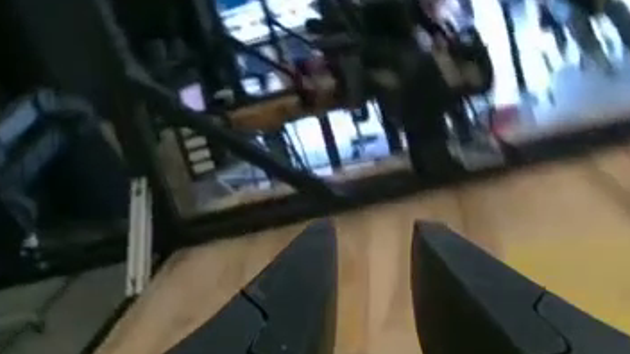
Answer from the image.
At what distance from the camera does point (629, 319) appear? 0.394 m
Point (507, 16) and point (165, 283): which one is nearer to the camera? Point (165, 283)
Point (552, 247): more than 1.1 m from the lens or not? No
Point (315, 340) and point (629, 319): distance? 0.399 m
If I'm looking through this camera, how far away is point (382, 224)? 0.677 m
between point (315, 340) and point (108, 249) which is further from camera Point (108, 249)
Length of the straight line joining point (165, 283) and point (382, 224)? 0.263 m
